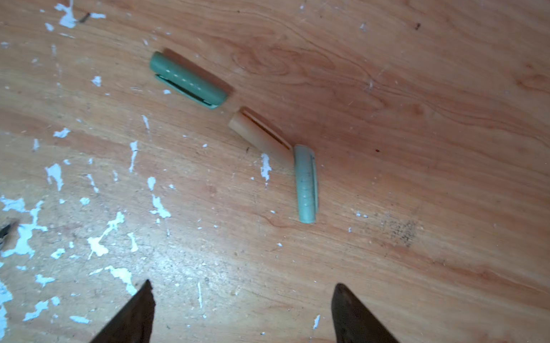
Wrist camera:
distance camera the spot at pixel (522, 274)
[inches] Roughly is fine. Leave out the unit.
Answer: 11
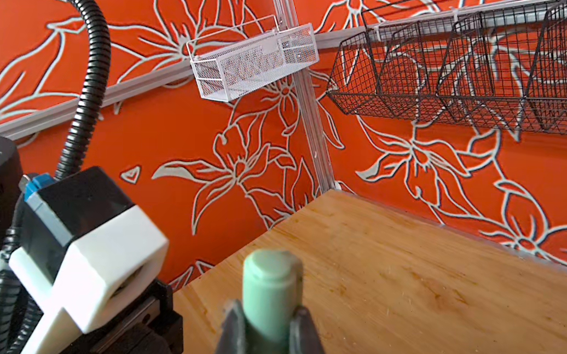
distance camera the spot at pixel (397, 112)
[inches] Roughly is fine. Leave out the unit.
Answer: 30
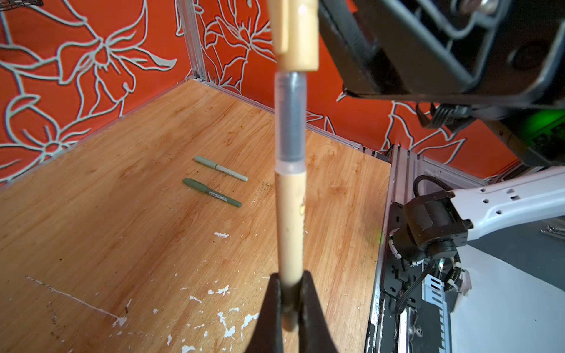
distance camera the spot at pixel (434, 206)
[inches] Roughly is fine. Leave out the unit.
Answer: 12
